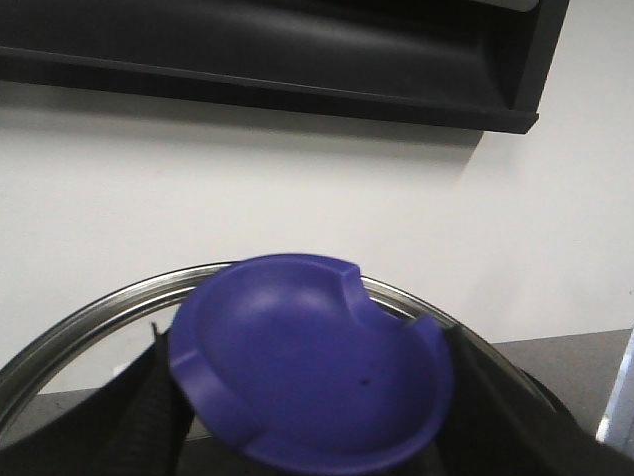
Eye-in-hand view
1. Measure the spot at (x=580, y=31) to the dark range hood at (x=297, y=59), straight line.
370 mm
2. What's the straight distance from the spot at (x=443, y=20) over to the spot at (x=38, y=438)?
522 mm
3. How far does the spot at (x=448, y=362) lie from the point of view of this shot?
101 mm
